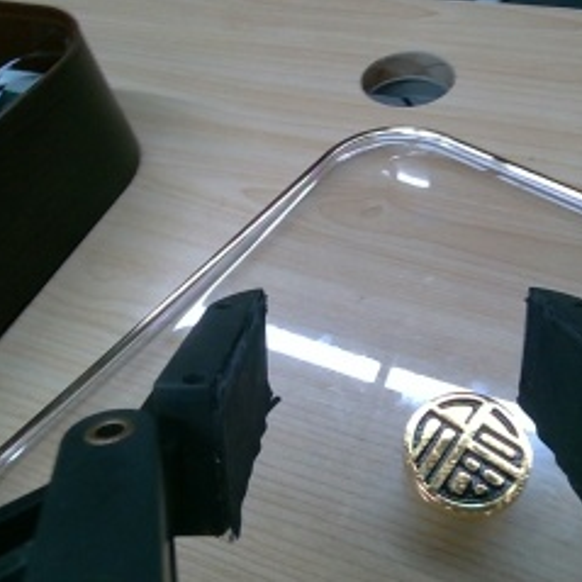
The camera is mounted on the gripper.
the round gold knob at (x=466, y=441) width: 3.6 cm
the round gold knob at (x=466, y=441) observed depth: 16.1 cm
